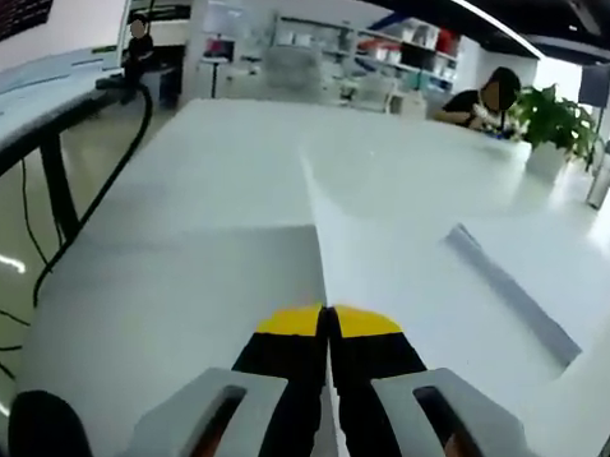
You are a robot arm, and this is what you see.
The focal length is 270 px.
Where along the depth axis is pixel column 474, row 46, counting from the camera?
445.4 centimetres
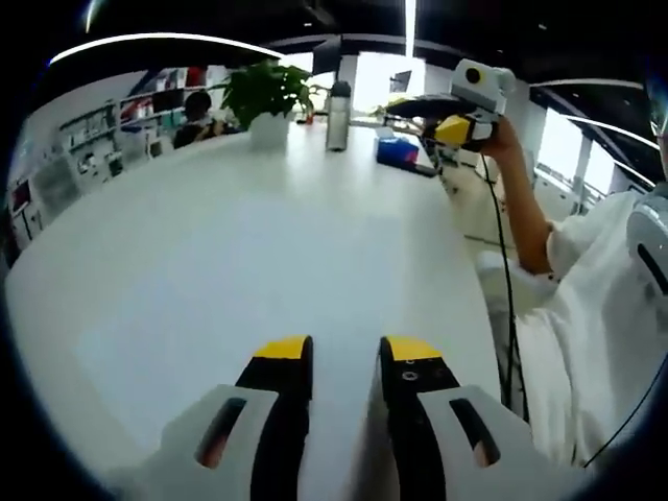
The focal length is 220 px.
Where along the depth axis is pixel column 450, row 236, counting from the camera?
28.6 centimetres
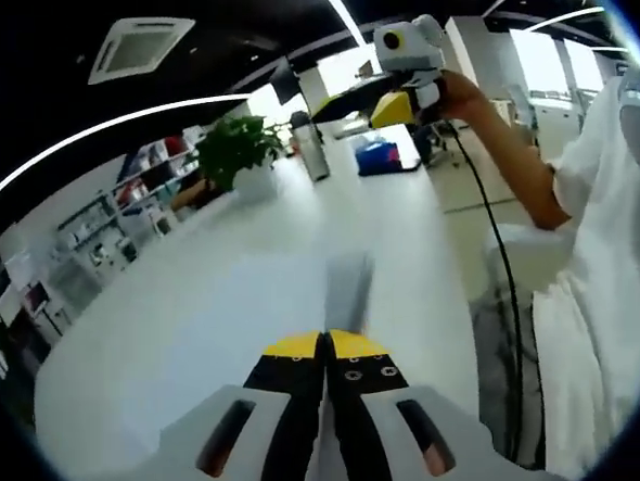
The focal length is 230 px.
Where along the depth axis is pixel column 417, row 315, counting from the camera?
18.4 centimetres
